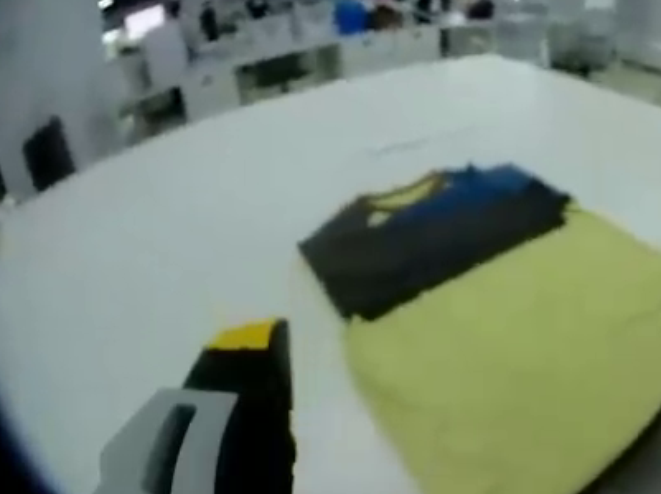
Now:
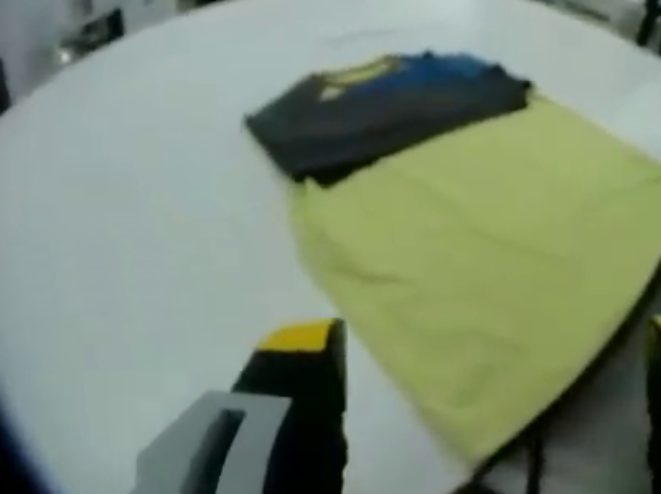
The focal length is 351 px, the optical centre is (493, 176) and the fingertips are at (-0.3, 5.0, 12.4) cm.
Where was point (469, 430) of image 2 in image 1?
out of view
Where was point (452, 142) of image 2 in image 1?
[492, 269]
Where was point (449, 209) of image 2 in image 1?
[482, 344]
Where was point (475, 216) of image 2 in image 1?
[505, 350]
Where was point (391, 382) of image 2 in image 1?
[420, 492]
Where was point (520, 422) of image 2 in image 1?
out of view
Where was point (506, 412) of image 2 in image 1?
out of view
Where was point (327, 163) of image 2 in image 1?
[374, 298]
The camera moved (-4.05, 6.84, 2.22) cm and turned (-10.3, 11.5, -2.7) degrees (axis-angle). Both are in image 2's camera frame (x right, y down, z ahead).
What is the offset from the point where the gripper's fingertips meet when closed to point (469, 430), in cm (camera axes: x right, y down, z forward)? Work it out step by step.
Same point in image 1: out of view, so can't triangulate
Estimated depth ≈ 15.3 cm
Right of the camera ≈ -1.3 cm
Down from the camera ≈ 13.7 cm
Offset = (right, down, depth) - fingertips = (-1.3, 13.7, 15.3) - (-0.3, 5.0, 12.4) = (-1.0, 8.7, 2.9) cm
Between the fingers? no
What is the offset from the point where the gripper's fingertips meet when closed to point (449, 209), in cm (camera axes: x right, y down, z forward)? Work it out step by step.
Same point in image 1: (482, 344)
Lens distortion: too large to triangulate
Estimated depth ≈ 27.9 cm
Right of the camera = (x - centre x) × depth / focal length = (449 - 493) × 27.9 / 351 = -3.5 cm
Down from the camera = (y - centre y) × depth / focal length = (209 - 176) × 27.9 / 351 = 2.6 cm
Offset = (right, down, depth) - fingertips = (-3.5, 2.6, 27.9) - (-0.3, 5.0, 12.4) = (-3.2, -2.4, 15.5) cm
Between the fingers? no
